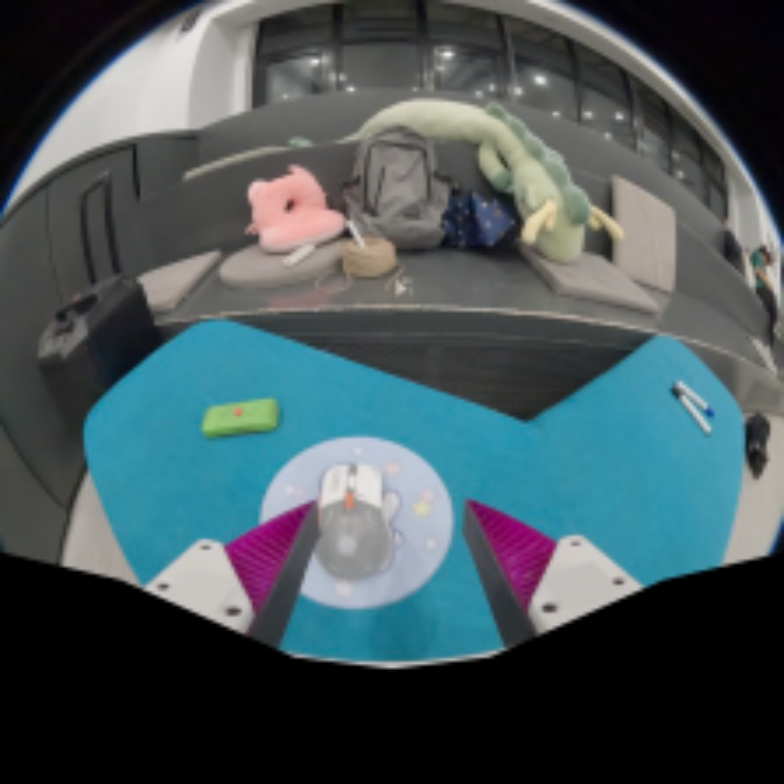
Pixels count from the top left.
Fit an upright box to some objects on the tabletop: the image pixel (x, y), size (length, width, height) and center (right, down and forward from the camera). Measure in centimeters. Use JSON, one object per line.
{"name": "green case", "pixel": [236, 418], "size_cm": [11.1, 4.5, 2.2], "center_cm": [-20.3, 3.9, 37.5]}

